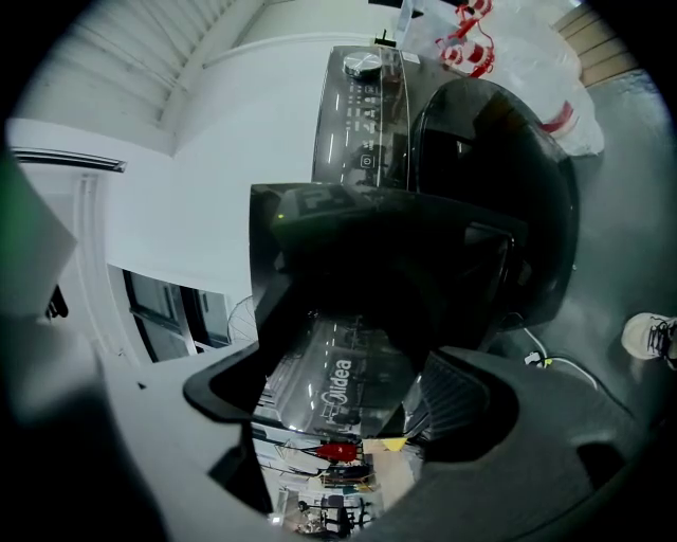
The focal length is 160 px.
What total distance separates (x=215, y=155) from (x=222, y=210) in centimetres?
47.2

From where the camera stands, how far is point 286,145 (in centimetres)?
90.7

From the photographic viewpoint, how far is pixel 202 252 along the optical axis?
3.483ft

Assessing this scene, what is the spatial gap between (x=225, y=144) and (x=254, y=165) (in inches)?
14.24

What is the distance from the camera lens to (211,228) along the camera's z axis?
1.022 metres

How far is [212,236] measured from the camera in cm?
103.6

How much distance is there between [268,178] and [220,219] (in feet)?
1.575

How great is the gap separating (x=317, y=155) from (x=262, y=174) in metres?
1.012

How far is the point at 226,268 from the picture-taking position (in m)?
1.089

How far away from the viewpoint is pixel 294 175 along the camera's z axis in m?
0.954

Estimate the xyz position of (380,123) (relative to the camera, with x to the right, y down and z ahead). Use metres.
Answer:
(0.062, -0.224, 0.193)

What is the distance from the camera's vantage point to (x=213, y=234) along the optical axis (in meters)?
1.033

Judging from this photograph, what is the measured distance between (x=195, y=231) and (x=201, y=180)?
41.5 cm

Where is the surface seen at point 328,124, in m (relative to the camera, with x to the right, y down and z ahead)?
(-0.018, -0.224, 0.200)

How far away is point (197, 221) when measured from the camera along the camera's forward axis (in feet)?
3.304

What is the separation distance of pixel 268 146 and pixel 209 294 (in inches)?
68.26

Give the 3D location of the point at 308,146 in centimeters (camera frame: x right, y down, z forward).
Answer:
(-21.2, -81.4, 91.1)

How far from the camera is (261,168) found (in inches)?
36.98
